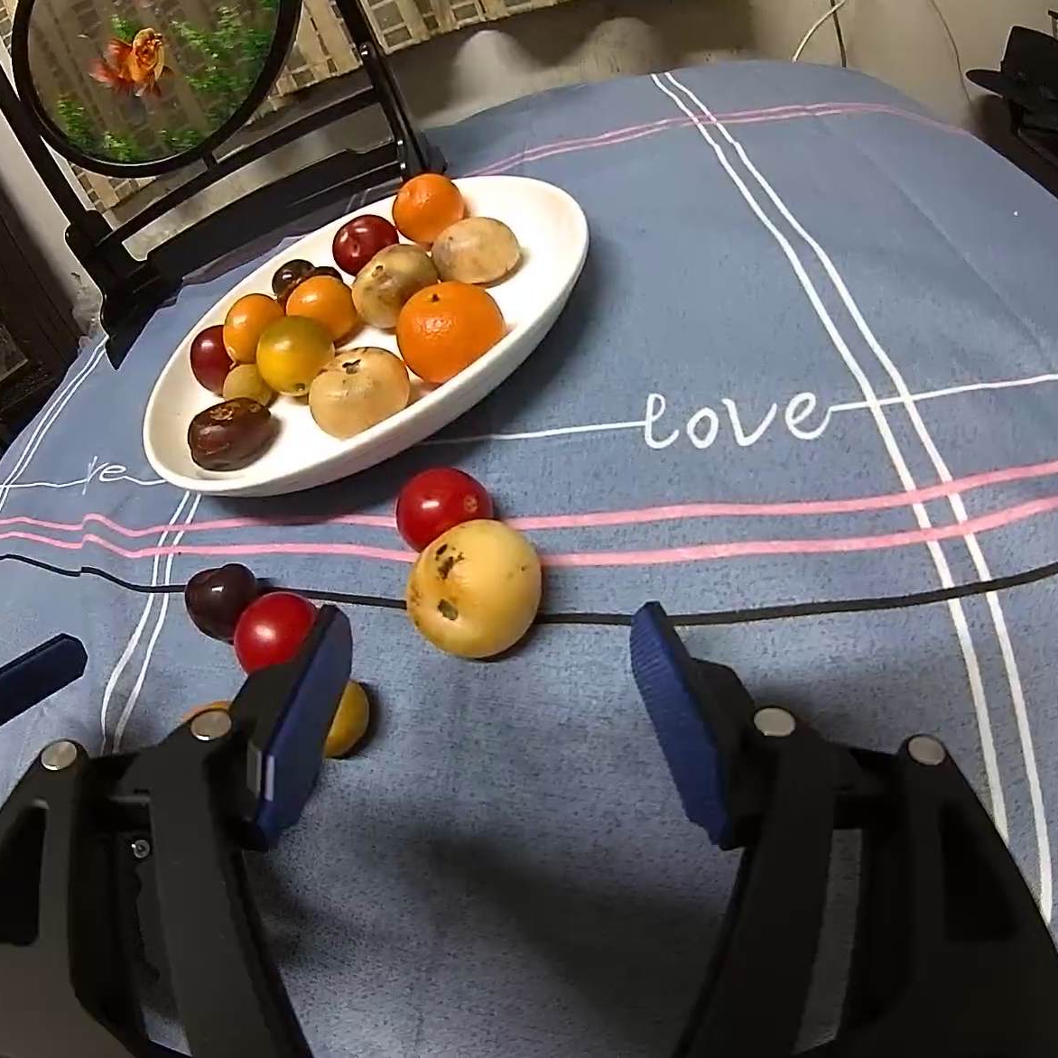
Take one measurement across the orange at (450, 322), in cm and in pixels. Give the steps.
Actual size ≈ 4.2 cm
Opposite edges: (402, 359), (488, 294)
Apparent size = √((488 - 402)² + (359 - 294)²) = 108 px
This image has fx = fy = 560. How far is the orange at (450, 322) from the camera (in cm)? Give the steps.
Depth = focal length · actual size / apparent size = 560 · 4.2 / 108 = 21.8 cm
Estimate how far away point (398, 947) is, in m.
0.10
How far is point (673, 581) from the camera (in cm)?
14.9
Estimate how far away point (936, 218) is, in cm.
18.9
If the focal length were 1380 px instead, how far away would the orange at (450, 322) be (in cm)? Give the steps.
Depth = focal length · actual size / apparent size = 1380 · 4.2 / 108 = 53.7 cm
